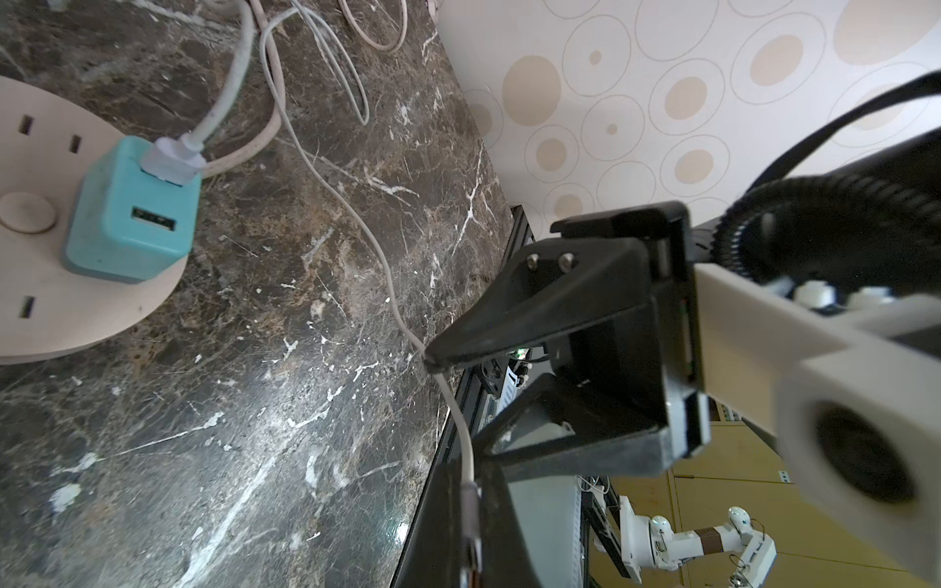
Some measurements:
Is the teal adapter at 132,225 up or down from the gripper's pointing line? Up.
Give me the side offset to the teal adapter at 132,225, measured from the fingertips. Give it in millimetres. 116 mm to the left.
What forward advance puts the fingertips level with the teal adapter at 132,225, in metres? Around 0.050 m.
